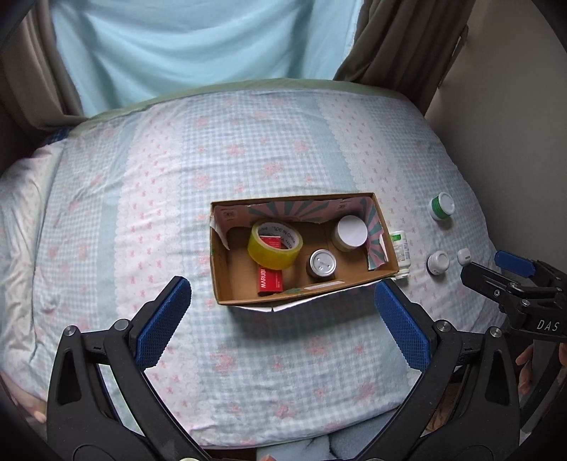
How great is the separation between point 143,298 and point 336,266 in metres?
0.399

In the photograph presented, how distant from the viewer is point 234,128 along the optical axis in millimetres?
567

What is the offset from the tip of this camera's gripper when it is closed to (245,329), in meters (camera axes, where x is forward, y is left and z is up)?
(0.236, 0.071, -0.177)

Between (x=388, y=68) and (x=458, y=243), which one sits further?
(x=388, y=68)

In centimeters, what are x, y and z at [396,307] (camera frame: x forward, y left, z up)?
(8.5, -5.2, -4.2)

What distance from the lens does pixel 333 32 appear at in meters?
0.689

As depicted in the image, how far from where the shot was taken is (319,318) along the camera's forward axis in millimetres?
390

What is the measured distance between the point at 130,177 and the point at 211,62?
0.625m

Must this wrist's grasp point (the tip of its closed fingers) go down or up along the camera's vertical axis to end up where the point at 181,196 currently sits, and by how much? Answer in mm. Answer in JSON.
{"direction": "up", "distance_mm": 81}

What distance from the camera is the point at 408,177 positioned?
0.562 meters

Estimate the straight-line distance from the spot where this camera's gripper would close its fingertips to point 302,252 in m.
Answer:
0.320

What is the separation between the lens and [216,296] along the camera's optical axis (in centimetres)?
29.9

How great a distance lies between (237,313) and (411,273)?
403 mm

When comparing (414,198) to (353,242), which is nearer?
(353,242)

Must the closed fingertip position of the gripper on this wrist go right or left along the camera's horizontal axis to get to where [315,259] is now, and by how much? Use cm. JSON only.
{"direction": "right", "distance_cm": 6.0}

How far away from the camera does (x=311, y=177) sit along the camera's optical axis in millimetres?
521

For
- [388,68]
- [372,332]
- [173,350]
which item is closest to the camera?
[173,350]

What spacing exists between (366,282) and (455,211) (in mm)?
462

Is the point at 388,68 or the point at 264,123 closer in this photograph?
the point at 264,123

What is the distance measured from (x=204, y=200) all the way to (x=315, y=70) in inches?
33.86

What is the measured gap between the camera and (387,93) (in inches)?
29.51

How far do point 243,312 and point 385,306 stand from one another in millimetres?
339

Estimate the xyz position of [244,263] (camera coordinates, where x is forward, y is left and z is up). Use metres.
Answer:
(0.419, 0.076, -0.092)

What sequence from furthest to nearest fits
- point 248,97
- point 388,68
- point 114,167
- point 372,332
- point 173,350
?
point 388,68 > point 248,97 > point 114,167 > point 372,332 > point 173,350

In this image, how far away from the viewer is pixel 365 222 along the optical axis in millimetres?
445

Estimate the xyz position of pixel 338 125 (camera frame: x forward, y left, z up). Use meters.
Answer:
(0.614, -0.170, 0.280)

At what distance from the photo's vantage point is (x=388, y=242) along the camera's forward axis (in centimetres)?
37.3
